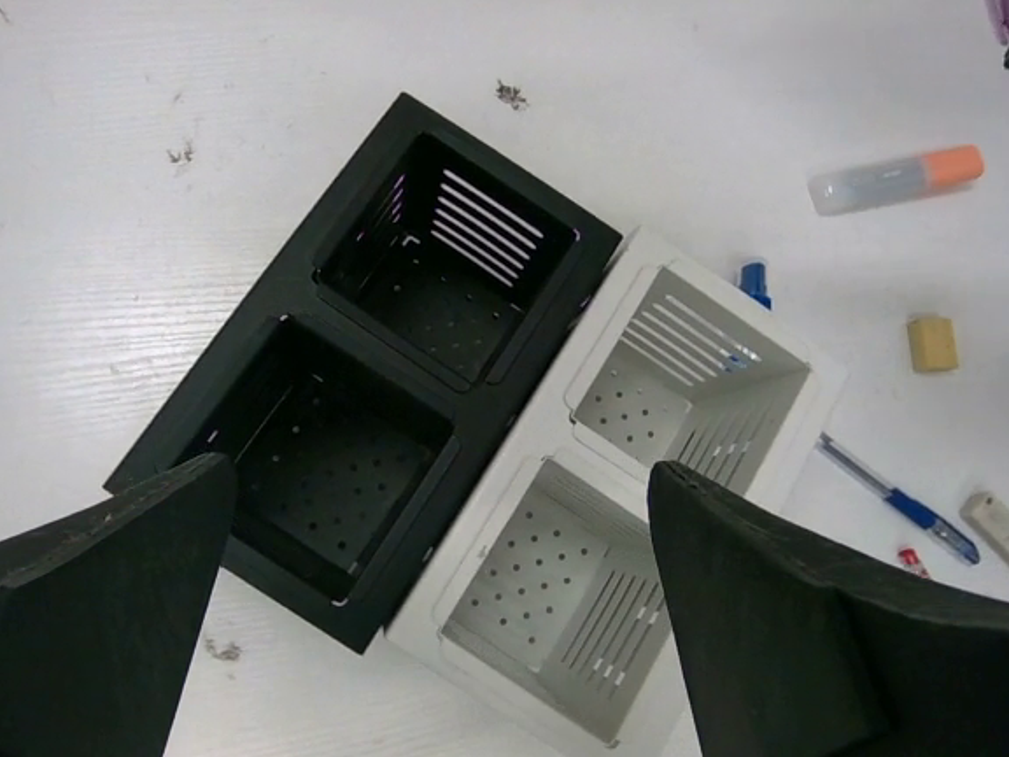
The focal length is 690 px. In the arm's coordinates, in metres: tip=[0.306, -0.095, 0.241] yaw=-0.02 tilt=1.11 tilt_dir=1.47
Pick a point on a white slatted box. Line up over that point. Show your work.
White slatted box: at (533, 608)
Where the gripper would land: (401, 499)
Offset right in the image ≈ 0.075 m
Offset up in the image ≈ -0.047 m
Image right, in the arm's axes = (cos(yaw), sin(yaw)) = (cos(-0.02), sin(-0.02)) = (1.000, -0.020)
Image up, in the arm's axes = (-sin(yaw), cos(yaw)) = (0.020, 1.000)
Move = offset right * image right + offset up * image up = 0.075 * (1.000, -0.020) + (-0.047) * (0.020, 1.000) = (0.074, -0.049) m
New position = tip + move = (0.306, -0.095) + (0.074, -0.049) = (0.380, -0.144) m
Distance to move = sqrt(0.074^2 + (-0.049)^2) = 0.089 m
Already lined up (within 0.02 m)? 0.089 >= 0.02, so no
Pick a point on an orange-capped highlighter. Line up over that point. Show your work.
Orange-capped highlighter: at (903, 179)
Where the gripper would land: (401, 499)
Offset right in the image ≈ 0.320 m
Offset up in the image ≈ 0.213 m
Image right, in the arm's axes = (cos(yaw), sin(yaw)) = (cos(-0.02), sin(-0.02)) = (1.000, -0.020)
Image up, in the arm's axes = (-sin(yaw), cos(yaw)) = (0.020, 1.000)
Move = offset right * image right + offset up * image up = 0.320 * (1.000, -0.020) + 0.213 * (0.020, 1.000) = (0.324, 0.207) m
New position = tip + move = (0.306, -0.095) + (0.324, 0.207) = (0.630, 0.112) m
Distance to move = sqrt(0.324^2 + 0.207^2) = 0.384 m
Already lined up (within 0.02 m)? 0.384 >= 0.02, so no
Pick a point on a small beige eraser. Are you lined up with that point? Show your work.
Small beige eraser: at (931, 333)
Where the gripper would land: (401, 499)
Offset right in the image ≈ 0.331 m
Offset up in the image ≈ 0.114 m
Image right, in the arm's axes = (cos(yaw), sin(yaw)) = (cos(-0.02), sin(-0.02)) = (1.000, -0.020)
Image up, in the arm's axes = (-sin(yaw), cos(yaw)) = (0.020, 1.000)
Move = offset right * image right + offset up * image up = 0.331 * (1.000, -0.020) + 0.114 * (0.020, 1.000) = (0.333, 0.107) m
New position = tip + move = (0.306, -0.095) + (0.333, 0.107) = (0.639, 0.012) m
Distance to move = sqrt(0.333^2 + 0.107^2) = 0.350 m
Lined up (within 0.02 m)? 0.350 >= 0.02, so no
